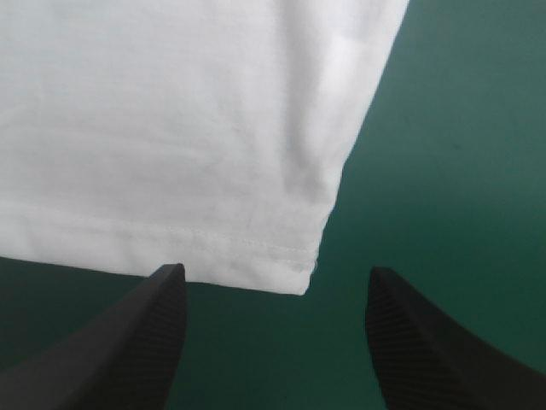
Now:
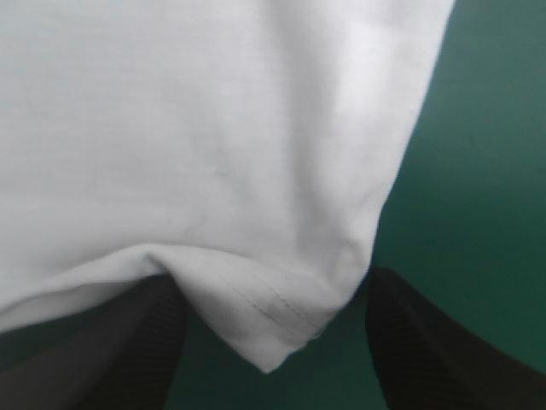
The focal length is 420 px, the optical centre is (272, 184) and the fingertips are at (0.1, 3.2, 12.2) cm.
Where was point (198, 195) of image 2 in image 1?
[217, 143]
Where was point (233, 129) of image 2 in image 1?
[248, 98]
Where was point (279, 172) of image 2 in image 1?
[276, 132]
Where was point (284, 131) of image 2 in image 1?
[283, 103]
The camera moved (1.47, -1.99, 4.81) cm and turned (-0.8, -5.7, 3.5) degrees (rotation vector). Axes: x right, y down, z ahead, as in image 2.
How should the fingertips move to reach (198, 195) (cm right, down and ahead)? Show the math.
Same point in image 1: (217, 143)
Lens distortion: small
With the camera's turn undone = (217, 143) rotated by (0.8, 5.7, -3.5) degrees = (256, 140)
Disparity in x = 256 - 198 = 58 px
Pixels from centre = 256 - 272 = -16 px
Depth = (focal length · move right - pixels from centre · move ahead) / disparity = (420 · 1.47 - (-16) · 4.81) / 58 = (617.4 - (-76.96)) / 58 = 694.36 / 58 = 12.0 cm
Right of the camera = (x - centre x) · depth / focal length = (198 - 272) · 12.0 / 420 = -2.1 cm
Down from the camera = (y - centre y) · depth / focal length = (195 - 184) · 12.0 / 420 = 0.3 cm
Offset = (right, down, depth) - fingertips = (-2.1, 0.3, 12.0) - (0.1, 3.2, 12.2) = (-2.2, -2.9, -0.2) cm
If I closed now, would that point be between the fingertips? no
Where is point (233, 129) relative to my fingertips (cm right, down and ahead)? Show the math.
Same point in image 1: (248, 98)
Lens distortion: small
With the camera's turn undone = (248, 98) rotated by (0.8, 5.7, -3.5) degrees = (284, 92)
Disparity in x = 284 - 233 = 51 px
Pixels from centre = 284 - 272 = 12 px
Depth = (focal length · move right - pixels from centre · move ahead) / disparity = (420 · 1.47 - 12 · 4.81) / 51 = (617.4 - 57.72) / 51 = 559.68 / 51 = 11.0 cm
Right of the camera = (x - centre x) · depth / focal length = (233 - 272) · 11.0 / 420 = -1.0 cm
Down from the camera = (y - centre y) · depth / focal length = (129 - 184) · 11.0 / 420 = -1.4 cm
Offset = (right, down, depth) - fingertips = (-1.0, -1.4, 11.0) - (0.1, 3.2, 12.2) = (-1.1, -4.6, -1.2) cm
If I closed now, would that point be between the fingertips? no
